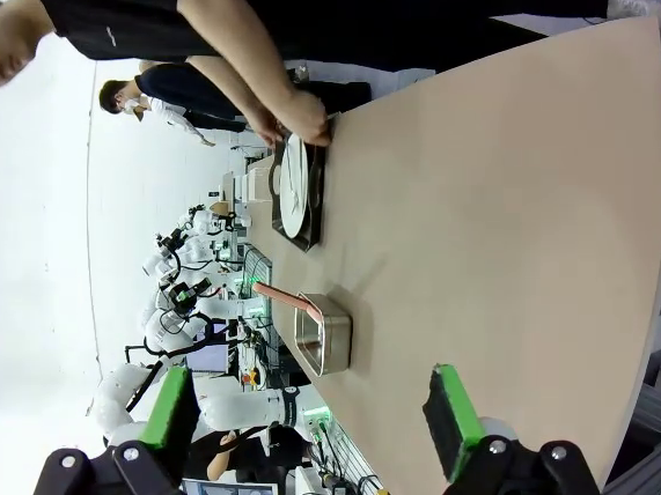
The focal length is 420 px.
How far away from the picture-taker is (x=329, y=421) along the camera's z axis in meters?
1.201

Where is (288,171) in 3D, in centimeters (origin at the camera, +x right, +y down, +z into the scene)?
(-10.7, -19.6, 106.9)

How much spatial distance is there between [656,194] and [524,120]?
0.151m

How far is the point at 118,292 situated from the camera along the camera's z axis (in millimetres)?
4641

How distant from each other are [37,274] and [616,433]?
5400 millimetres

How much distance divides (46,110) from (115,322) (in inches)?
107.62

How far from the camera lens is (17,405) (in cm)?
411.5

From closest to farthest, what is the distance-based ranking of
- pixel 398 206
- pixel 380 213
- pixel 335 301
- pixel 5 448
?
pixel 398 206 → pixel 380 213 → pixel 335 301 → pixel 5 448

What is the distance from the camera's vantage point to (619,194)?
0.829 ft

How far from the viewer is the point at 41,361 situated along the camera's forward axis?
4245 mm

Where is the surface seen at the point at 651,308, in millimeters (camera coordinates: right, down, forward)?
(220, 39, 226)

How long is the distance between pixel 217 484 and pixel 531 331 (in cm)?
133.7

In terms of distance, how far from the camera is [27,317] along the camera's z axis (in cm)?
414.1

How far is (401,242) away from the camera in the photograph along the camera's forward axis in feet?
1.861

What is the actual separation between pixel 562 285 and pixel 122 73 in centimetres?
523.6

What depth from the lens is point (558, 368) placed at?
1.000 feet

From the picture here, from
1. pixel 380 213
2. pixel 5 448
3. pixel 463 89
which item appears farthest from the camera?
pixel 5 448

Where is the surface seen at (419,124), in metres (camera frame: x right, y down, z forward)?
(0.115, -0.159, 0.516)

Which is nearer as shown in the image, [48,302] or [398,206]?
[398,206]

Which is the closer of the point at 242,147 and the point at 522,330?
the point at 522,330

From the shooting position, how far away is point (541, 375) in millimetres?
324

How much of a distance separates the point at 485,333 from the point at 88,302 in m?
5.153

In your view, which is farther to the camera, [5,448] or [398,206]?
[5,448]
